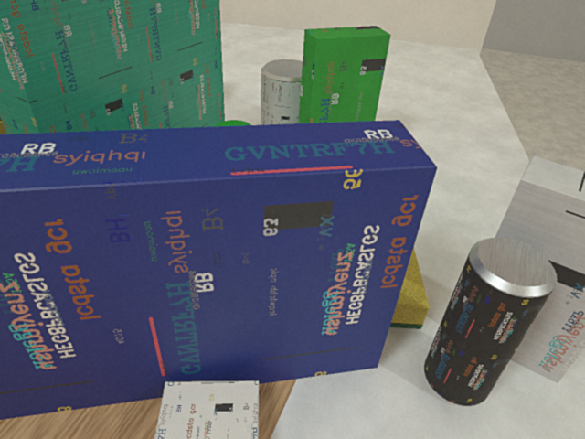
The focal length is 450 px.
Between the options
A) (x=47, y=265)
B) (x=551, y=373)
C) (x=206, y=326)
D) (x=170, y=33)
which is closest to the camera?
(x=47, y=265)

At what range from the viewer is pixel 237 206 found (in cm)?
24.1

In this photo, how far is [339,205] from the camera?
0.25 meters

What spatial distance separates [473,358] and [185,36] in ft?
1.19

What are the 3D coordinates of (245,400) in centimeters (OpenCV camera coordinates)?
(-3.3, 12.6, 31.4)

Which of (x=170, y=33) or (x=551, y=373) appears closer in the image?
(x=551, y=373)

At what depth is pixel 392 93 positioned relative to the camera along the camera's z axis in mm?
823

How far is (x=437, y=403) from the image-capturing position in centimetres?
35.0

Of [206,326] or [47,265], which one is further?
[206,326]

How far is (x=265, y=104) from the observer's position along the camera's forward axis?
1.970 feet

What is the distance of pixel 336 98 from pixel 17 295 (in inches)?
15.63

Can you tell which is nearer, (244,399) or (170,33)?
(244,399)

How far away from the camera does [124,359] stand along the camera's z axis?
0.30 meters

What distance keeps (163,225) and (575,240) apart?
0.27 meters

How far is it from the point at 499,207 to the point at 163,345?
0.44 meters

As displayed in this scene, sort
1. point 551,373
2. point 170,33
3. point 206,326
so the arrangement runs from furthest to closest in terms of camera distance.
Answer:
point 170,33 → point 551,373 → point 206,326

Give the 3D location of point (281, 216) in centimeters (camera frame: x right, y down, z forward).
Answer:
(-0.6, -0.2, 25.1)

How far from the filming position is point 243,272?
273mm

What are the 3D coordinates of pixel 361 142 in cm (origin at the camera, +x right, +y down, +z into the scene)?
(4.1, -4.6, 26.6)

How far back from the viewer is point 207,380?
0.34 m

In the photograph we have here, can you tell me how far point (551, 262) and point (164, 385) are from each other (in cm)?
28.9

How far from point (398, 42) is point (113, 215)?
39.14 inches

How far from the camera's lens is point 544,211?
30.5cm
